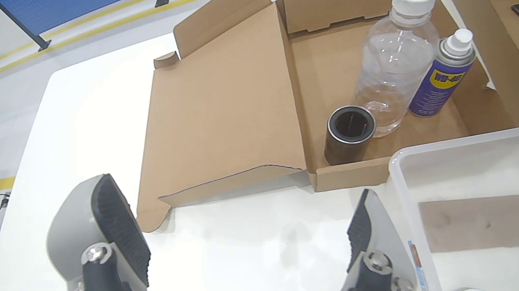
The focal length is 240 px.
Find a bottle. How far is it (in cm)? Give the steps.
Location: (395, 72)
Edge pixels: (365, 40), (427, 72)
Apparent size = √((427 − 365)² + (72 − 40)²) = 70 px
Actual size ≈ 6.4 cm
Depth = focal length × actual size / apparent size = 240 × 6.4 / 70 = 21.9 cm
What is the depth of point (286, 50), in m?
0.368
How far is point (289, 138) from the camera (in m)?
0.290
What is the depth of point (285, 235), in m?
0.313
